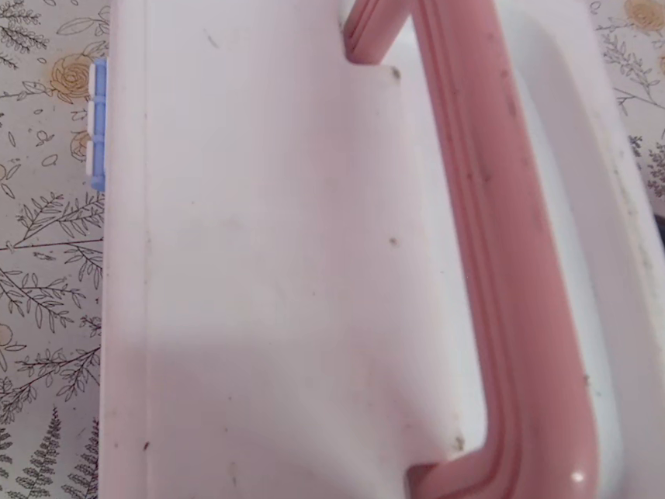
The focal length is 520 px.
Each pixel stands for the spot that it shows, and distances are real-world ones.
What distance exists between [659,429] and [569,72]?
0.077 meters

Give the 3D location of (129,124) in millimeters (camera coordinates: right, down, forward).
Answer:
(-44, -25, 109)

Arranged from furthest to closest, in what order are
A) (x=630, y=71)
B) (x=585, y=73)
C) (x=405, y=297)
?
(x=630, y=71) > (x=585, y=73) > (x=405, y=297)

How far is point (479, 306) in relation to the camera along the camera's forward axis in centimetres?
8.4

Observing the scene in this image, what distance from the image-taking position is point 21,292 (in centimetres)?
21.9

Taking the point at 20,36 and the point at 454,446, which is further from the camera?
the point at 20,36

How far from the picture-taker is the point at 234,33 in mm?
123

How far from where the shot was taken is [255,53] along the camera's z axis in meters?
0.123

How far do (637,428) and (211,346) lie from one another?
9.0cm

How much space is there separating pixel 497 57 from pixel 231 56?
59 mm

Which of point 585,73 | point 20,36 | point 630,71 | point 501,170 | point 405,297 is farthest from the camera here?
point 630,71

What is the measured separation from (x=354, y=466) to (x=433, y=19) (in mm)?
78

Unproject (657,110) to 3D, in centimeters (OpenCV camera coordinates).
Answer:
(19.2, -7.6, 35.7)

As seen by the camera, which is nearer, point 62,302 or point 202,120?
point 202,120

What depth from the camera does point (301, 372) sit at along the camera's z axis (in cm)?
10.1

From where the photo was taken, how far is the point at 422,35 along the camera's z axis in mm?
103

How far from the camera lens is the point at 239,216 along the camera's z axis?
10.8 cm

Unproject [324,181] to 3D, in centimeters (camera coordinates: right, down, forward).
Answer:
(-0.3, -1.3, 11.7)

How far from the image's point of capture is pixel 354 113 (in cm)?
12.5

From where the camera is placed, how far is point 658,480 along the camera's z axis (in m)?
0.113

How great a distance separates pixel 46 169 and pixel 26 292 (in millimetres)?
60

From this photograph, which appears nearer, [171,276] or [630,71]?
[171,276]

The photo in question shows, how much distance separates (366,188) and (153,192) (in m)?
0.047
